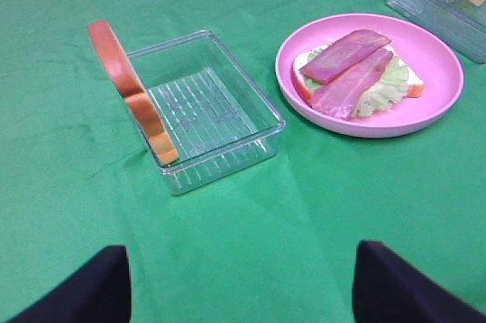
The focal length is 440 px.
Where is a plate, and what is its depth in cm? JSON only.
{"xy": [428, 56], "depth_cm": 54.7}
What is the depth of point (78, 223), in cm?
42.8
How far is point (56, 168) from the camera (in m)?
0.476
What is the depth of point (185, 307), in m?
0.370
